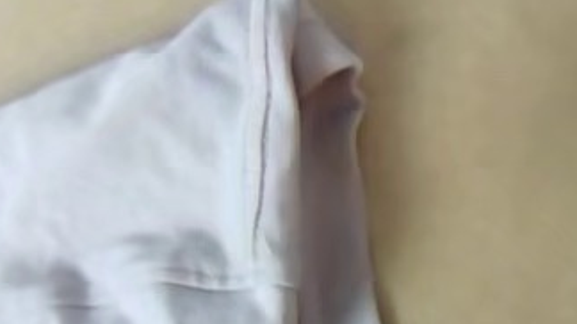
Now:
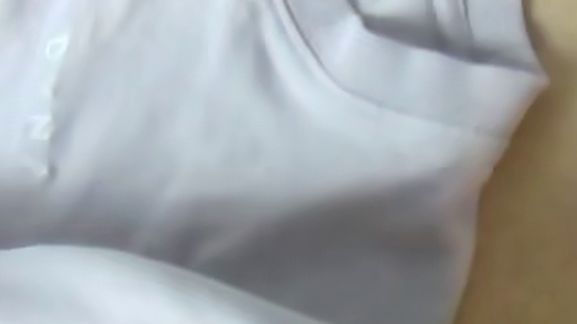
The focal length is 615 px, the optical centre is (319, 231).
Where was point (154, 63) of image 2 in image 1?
out of view
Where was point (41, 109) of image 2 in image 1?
out of view
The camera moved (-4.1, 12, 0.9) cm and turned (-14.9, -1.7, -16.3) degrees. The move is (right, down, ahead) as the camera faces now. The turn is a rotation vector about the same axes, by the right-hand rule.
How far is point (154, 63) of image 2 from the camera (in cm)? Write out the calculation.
In image 1: out of view, so can't triangulate
Estimated depth ≈ 19.0 cm
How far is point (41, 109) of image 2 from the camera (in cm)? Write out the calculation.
In image 1: out of view, so can't triangulate
Estimated depth ≈ 19.8 cm
